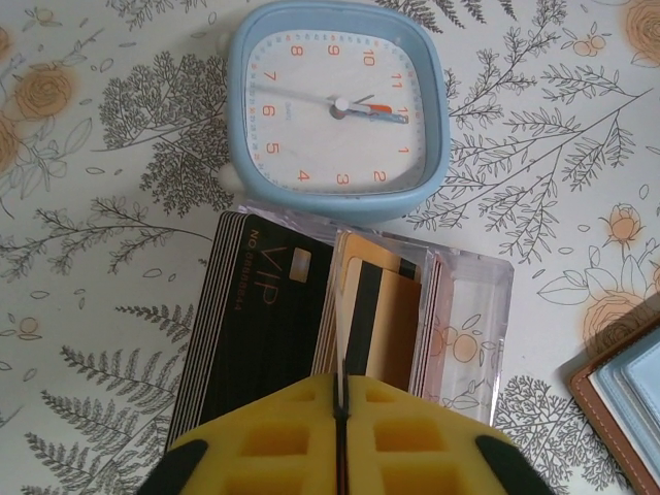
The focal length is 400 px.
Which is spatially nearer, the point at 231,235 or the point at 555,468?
the point at 231,235

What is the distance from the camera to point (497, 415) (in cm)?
18.2

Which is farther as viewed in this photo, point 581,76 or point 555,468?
point 581,76

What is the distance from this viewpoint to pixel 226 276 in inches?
4.60

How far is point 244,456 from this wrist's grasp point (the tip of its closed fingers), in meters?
0.036

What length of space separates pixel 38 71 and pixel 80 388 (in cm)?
15.9

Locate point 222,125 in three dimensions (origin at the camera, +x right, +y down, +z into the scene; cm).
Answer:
(-5.6, -6.2, 20.2)

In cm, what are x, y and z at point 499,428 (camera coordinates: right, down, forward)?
(7.6, 8.2, 18.1)

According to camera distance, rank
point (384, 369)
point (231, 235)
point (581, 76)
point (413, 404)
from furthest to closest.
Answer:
point (581, 76) > point (384, 369) > point (231, 235) > point (413, 404)

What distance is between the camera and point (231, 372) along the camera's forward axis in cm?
11.5

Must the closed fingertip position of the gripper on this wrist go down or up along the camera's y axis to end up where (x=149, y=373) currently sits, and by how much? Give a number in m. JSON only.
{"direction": "down", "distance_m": 0.022}

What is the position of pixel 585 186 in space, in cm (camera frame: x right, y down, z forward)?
(12.9, -3.2, 20.4)

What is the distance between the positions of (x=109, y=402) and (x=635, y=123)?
0.296 metres

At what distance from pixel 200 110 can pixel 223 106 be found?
0.012 meters

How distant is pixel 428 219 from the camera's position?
0.197 meters

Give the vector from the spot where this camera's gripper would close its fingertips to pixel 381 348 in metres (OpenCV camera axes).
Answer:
(0.015, 0.001, 0.049)

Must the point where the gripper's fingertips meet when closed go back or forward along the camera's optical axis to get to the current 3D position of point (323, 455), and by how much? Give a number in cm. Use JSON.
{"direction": "back", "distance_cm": 3.5}

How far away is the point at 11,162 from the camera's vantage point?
19.4 cm

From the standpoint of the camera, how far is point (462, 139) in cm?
20.6

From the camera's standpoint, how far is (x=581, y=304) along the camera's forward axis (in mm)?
193

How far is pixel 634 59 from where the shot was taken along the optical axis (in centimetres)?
21.9

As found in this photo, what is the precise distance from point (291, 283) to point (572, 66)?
0.201 m

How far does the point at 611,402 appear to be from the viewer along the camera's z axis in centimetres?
17.6

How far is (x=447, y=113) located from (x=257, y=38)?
8.6cm

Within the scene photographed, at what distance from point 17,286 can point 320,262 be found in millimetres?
148

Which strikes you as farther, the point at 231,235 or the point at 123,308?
the point at 123,308

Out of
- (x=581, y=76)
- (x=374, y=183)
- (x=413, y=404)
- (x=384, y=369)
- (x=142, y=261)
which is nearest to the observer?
(x=413, y=404)
